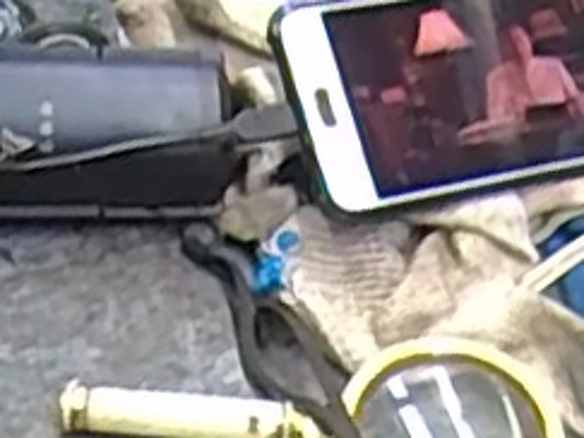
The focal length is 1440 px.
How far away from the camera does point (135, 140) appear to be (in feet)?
1.540

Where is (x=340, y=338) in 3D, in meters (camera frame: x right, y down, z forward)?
(0.015, 0.038, 0.460)

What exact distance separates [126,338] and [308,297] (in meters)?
0.062

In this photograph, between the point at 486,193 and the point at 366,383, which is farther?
the point at 486,193

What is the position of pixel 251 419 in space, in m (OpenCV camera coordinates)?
(-0.012, 0.061, 0.437)

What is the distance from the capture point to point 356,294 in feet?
1.581

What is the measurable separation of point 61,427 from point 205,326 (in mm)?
61

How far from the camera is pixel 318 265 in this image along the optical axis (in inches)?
19.16

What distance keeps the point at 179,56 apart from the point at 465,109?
0.100 metres

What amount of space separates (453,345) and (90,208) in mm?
134

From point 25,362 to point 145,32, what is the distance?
128mm

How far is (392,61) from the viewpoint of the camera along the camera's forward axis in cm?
49.3

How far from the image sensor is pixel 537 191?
49.9cm

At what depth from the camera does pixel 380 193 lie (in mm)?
482

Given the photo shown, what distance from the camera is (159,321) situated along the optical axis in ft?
1.575

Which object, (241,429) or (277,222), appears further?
(277,222)

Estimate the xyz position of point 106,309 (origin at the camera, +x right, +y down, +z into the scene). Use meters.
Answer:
(-0.061, 0.030, 0.483)

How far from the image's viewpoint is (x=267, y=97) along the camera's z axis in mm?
489

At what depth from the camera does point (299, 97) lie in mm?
472

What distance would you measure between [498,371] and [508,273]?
0.137 feet
